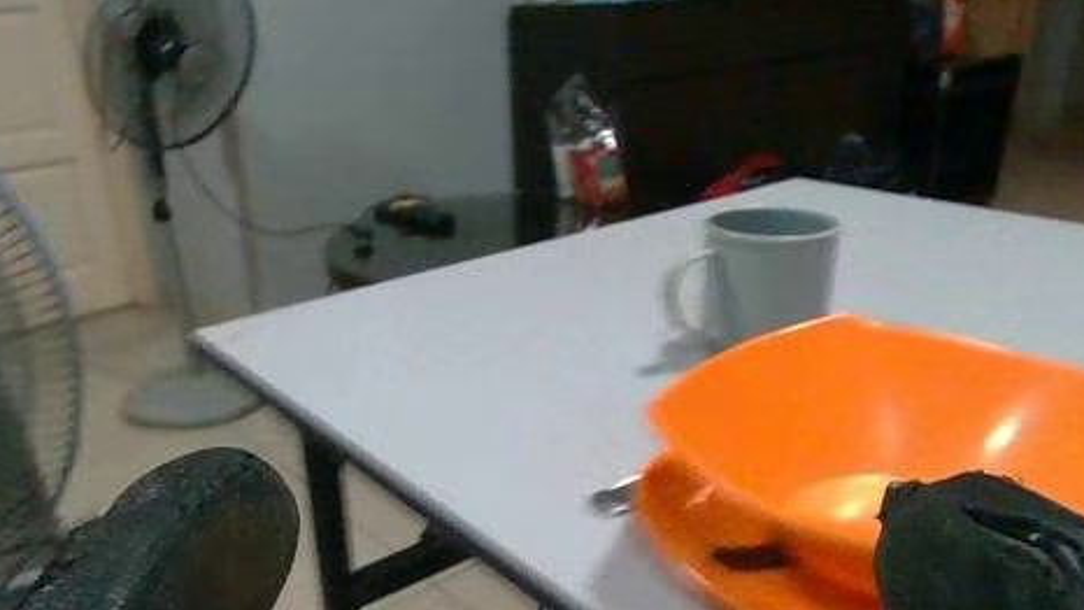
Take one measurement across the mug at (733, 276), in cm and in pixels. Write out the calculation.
Actual size ≈ 11.4 cm
Edge pixels: (664, 299), (836, 242)
Apparent size = √((836 − 664)² + (299 − 242)²) = 181 px
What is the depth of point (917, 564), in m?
0.090
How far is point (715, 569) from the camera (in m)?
0.352
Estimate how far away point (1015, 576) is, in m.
0.075
